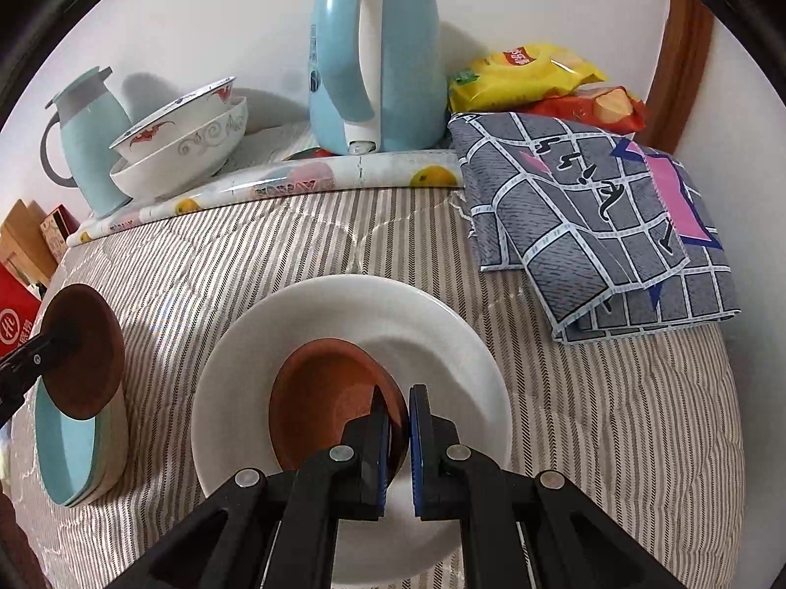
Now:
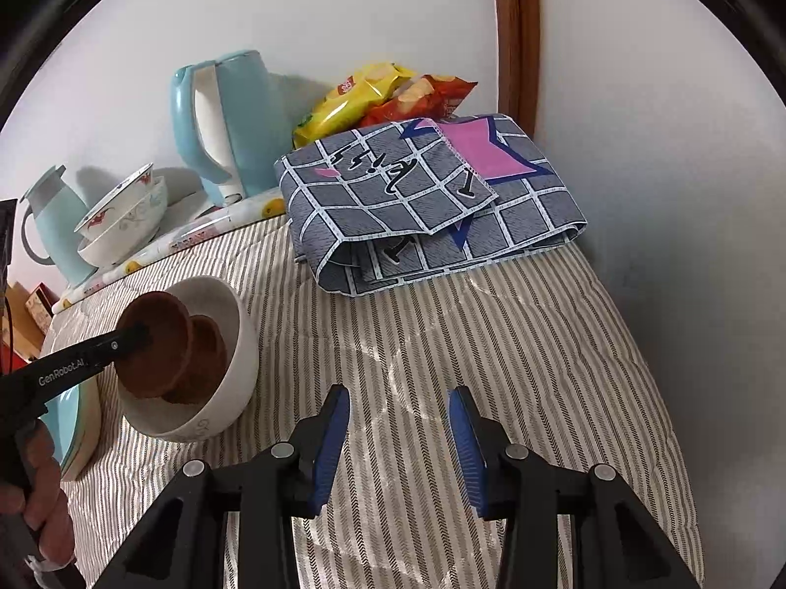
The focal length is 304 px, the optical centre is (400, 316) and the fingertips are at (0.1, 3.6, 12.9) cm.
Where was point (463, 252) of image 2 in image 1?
[655, 312]
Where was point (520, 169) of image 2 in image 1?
[700, 233]
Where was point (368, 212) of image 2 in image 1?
[601, 244]
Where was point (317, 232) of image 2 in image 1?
[571, 260]
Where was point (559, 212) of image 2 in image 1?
[727, 295]
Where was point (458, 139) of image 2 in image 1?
[656, 177]
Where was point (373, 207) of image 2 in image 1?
[599, 236]
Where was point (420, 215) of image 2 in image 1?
[632, 260]
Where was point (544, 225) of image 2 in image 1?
[716, 305]
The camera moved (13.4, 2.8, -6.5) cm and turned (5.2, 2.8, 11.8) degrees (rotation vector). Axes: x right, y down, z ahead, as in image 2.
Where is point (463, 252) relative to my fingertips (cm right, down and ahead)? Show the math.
Same point in image 1: (655, 312)
Lens distortion: too large to triangulate
Estimated depth ≈ 25.0 cm
Right of the camera ≈ 5.4 cm
Down from the camera ≈ -5.5 cm
Offset = (right, down, depth) − fingertips = (5.4, -5.5, 25.0) − (0.1, 3.6, 12.9) = (5.3, -9.1, 12.1) cm
Between the fingers? no
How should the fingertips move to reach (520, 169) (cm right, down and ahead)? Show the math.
Same point in image 1: (700, 233)
Lens distortion: too large to triangulate
Estimated depth ≈ 25.2 cm
Right of the camera ≈ 11.7 cm
Down from the camera ≈ -14.3 cm
Offset = (right, down, depth) − fingertips = (11.7, -14.3, 25.2) − (0.1, 3.6, 12.9) = (11.6, -17.9, 12.3) cm
Between the fingers? no
